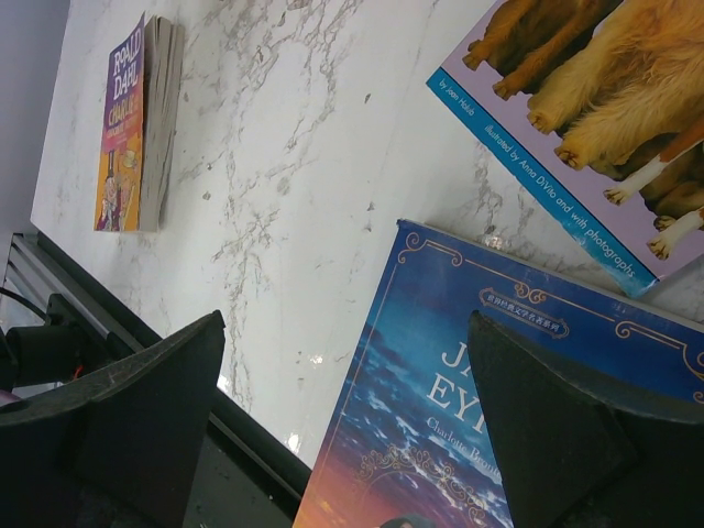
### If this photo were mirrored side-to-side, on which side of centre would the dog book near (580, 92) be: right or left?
left

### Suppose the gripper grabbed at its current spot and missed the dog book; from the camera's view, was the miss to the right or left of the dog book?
left

